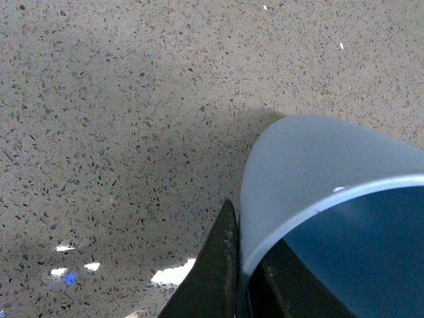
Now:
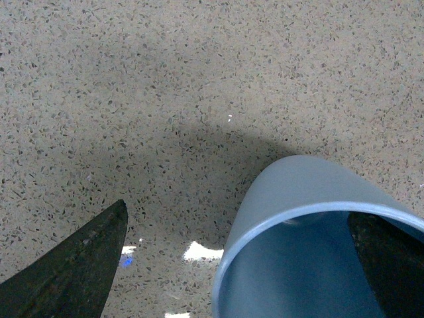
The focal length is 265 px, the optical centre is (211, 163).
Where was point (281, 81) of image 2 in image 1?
[312, 93]
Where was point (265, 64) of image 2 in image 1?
[301, 74]
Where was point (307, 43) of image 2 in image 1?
[338, 65]
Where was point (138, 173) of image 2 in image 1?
[161, 157]
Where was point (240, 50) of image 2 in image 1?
[280, 55]
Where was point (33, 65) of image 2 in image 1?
[62, 13]
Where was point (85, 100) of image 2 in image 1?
[116, 65]
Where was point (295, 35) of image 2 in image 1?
[328, 54]
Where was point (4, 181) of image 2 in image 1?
out of view
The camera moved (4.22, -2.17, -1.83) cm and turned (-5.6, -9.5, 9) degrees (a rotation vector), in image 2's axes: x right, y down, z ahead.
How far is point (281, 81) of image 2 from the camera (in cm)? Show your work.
In image 1: (312, 93)
Lens distortion: small
Corrected for the turn = (312, 93) rotated by (5.6, 9.5, -9) degrees = (355, 37)
Parallax in x = 355 - 281 = 74 px
Pixels from centre = 355 - 211 = 144 px
Depth = (focal length · move right - pixels from centre · move ahead) / parallax = (265 · 4.22 - 144 · (-1.83)) / 74 = (1118.3 - (-263.52)) / 74 = 1381.82 / 74 = 18.7 cm
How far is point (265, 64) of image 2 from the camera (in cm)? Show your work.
In image 1: (301, 74)
Lens distortion: small
Corrected for the turn = (301, 74) rotated by (5.6, 9.5, -9) degrees = (339, 18)
Parallax in x = 339 - 265 = 74 px
Pixels from centre = 339 - 211 = 128 px
Depth = (focal length · move right - pixels from centre · move ahead) / parallax = (265 · 4.22 - 128 · (-1.83)) / 74 = (1118.3 - (-234.24)) / 74 = 1352.54 / 74 = 18.3 cm
